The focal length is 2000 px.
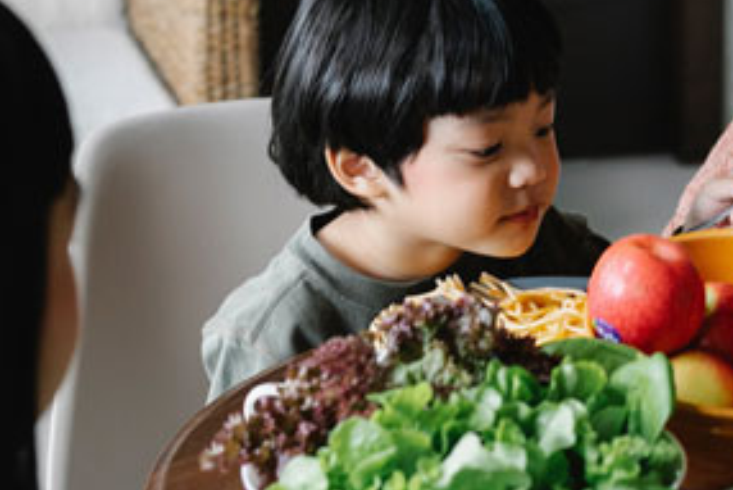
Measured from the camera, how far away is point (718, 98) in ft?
14.8

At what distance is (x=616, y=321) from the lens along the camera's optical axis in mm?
1276

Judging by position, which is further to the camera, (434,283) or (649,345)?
(434,283)

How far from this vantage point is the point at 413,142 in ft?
5.42

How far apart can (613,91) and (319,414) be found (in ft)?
11.4

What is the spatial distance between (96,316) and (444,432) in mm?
807

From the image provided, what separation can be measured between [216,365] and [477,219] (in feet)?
0.83

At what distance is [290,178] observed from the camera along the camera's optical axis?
70.1 inches

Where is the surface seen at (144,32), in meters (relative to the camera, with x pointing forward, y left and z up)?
(3.89, 0.43, 0.41)

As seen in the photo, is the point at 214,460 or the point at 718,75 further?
the point at 718,75

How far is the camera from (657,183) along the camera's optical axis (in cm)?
438

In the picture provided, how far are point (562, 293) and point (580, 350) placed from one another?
12.5 inches

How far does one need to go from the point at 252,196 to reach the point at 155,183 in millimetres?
100

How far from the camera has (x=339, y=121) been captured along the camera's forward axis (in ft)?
5.51

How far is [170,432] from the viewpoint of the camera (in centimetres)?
187

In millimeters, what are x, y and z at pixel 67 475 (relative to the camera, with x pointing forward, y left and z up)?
(1813, 266, -206)

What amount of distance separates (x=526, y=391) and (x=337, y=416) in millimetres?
111

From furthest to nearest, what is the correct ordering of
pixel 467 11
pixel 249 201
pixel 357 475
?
pixel 249 201
pixel 467 11
pixel 357 475

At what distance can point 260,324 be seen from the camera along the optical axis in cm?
169

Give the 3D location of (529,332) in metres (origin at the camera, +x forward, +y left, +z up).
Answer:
(1.42, -0.12, -0.06)

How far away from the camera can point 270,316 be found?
5.55 ft

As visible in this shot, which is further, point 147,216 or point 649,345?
point 147,216

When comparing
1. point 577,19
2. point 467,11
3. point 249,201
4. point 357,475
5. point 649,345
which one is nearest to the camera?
point 357,475
